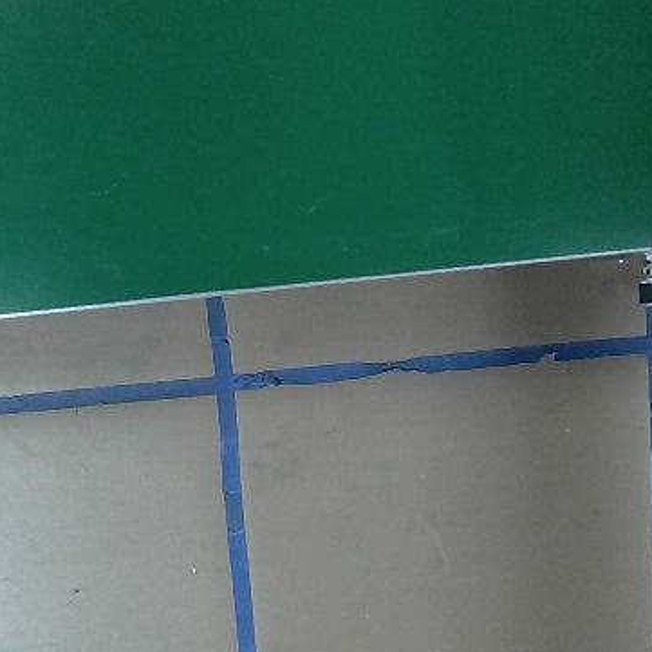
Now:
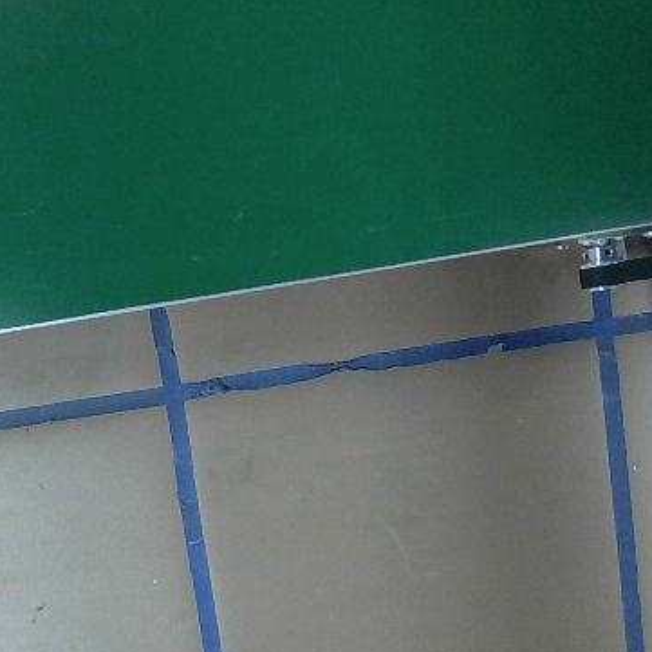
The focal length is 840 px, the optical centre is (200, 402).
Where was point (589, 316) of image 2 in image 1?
[642, 332]
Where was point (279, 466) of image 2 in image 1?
[324, 463]
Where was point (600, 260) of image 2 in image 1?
out of view
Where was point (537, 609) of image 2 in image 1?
[572, 620]
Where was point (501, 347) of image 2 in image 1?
[553, 357]
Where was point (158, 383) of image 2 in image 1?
[210, 373]
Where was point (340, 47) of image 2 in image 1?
[424, 47]
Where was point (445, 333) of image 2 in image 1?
[499, 339]
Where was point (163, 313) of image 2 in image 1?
[219, 302]
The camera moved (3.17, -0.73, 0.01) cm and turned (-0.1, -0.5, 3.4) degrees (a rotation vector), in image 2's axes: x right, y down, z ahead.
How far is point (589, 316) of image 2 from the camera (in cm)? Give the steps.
Same point in image 1: (642, 332)
Lens distortion: small
With the camera's turn undone = (642, 332) rotated by (0.1, 0.5, -3.4) degrees = (646, 304)
Disparity in x = 646 - 589 = 57 px
Pixels from centre = 646 - 200 = 446 px
Depth = (focal length · move right - pixels from centre · move ahead) / disparity = (840 · 3.17 - 446 · 0.01) / 57 = (2662.8 - 4.46) / 57 = 2658.34 / 57 = 46.6 cm
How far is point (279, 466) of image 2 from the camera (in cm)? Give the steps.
Same point in image 1: (324, 463)
Lens distortion: small
With the camera's turn undone = (324, 463) rotated by (0.1, 0.5, -3.4) degrees = (335, 454)
Disparity in x = 335 - 279 = 56 px
Pixels from centre = 335 - 200 = 135 px
Depth = (focal length · move right - pixels from centre · move ahead) / disparity = (840 · 3.17 - 135 · 0.01) / 56 = (2662.8 - 1.35) / 56 = 2661.45 / 56 = 47.5 cm
